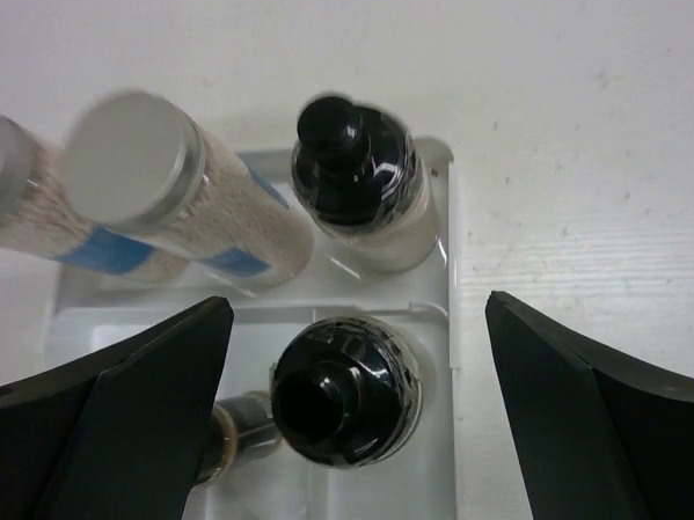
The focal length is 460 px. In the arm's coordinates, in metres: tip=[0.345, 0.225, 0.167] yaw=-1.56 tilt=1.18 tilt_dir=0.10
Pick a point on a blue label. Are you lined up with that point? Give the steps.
Blue label: at (107, 253)
Where the gripper would land if lowered vertically: (384, 322)
Offset right in the image: about -0.169 m
Offset up in the image: about 0.051 m
Image right, in the arm's axes = (cos(yaw), sin(yaw)) = (cos(-1.56), sin(-1.56)) = (0.011, -1.000)
Image up, in the arm's axes = (-sin(yaw), cos(yaw)) = (1.000, 0.011)
Move = offset right * image right + offset up * image up = -0.169 * (0.011, -1.000) + 0.051 * (1.000, 0.011) = (0.049, 0.170) m
Goal = tip + move = (0.345, 0.225) + (0.049, 0.170) = (0.394, 0.395) m
Distance to move = sqrt(0.049^2 + 0.170^2) = 0.177 m
Lined up (within 0.02 m)? 0.177 >= 0.02, so no
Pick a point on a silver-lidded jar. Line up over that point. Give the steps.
Silver-lidded jar: at (147, 175)
Where the gripper would land if lowered vertically: (384, 322)
Offset right in the image: about -0.080 m
Offset up in the image: about 0.053 m
Image right, in the arm's axes = (cos(yaw), sin(yaw)) = (cos(-1.56), sin(-1.56)) = (0.011, -1.000)
Image up, in the arm's axes = (-sin(yaw), cos(yaw)) = (1.000, 0.011)
Move = offset right * image right + offset up * image up = -0.080 * (0.011, -1.000) + 0.053 * (1.000, 0.011) = (0.052, 0.081) m
Goal = tip + move = (0.345, 0.225) + (0.052, 0.081) = (0.397, 0.306) m
Distance to move = sqrt(0.052^2 + 0.081^2) = 0.096 m
Lined up to begin with (within 0.02 m)? 0.096 >= 0.02, so no
